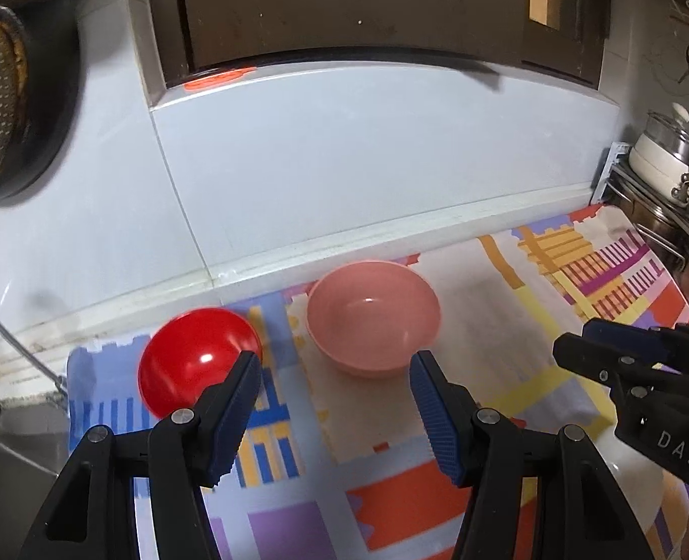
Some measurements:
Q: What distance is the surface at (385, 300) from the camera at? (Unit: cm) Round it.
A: 33
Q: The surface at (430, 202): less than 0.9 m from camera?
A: Yep
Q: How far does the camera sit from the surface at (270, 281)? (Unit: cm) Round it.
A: 34
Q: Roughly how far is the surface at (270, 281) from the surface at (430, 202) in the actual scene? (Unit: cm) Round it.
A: 22
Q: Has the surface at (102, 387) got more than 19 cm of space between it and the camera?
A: Yep
